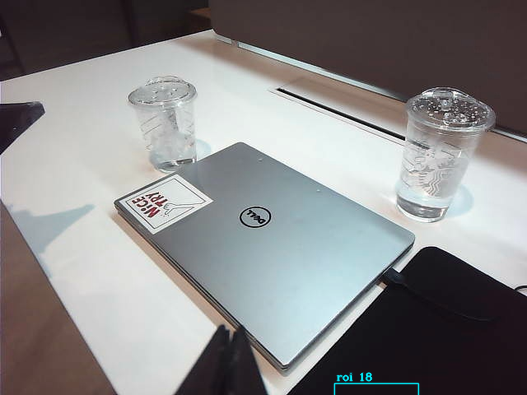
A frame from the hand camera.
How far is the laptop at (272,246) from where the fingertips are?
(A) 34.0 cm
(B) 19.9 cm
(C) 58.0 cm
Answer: A
